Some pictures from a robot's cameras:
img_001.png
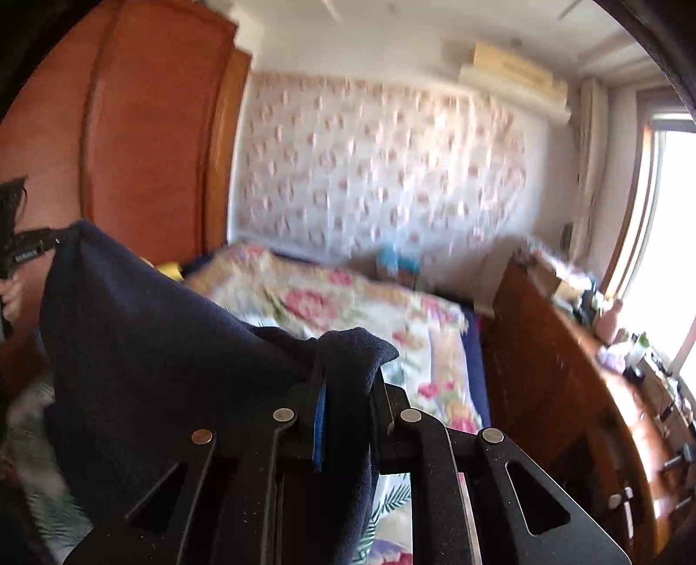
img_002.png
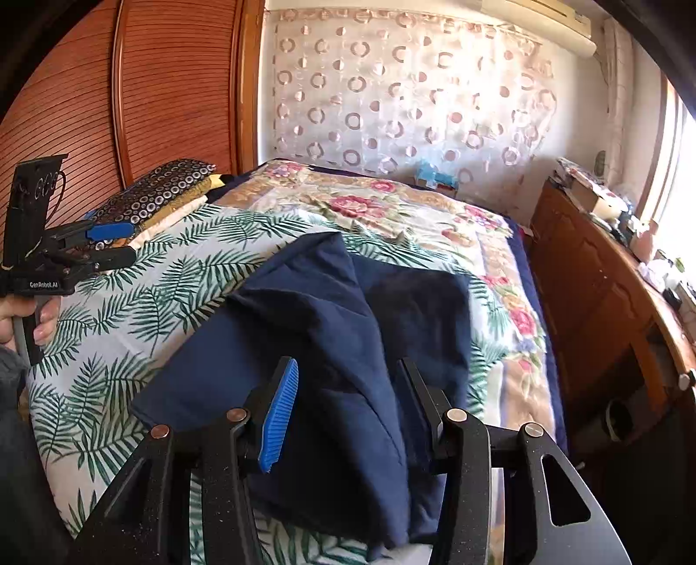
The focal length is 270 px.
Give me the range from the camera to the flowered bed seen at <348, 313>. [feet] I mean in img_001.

4.0

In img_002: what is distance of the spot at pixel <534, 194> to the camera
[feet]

5.3

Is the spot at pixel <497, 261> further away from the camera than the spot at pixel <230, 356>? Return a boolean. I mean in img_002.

true

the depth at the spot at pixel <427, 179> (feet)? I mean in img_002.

5.6

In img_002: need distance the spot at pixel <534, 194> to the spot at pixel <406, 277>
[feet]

6.8

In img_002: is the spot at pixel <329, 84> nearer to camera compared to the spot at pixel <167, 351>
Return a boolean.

false

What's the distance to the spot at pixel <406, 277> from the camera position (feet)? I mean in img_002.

1.0

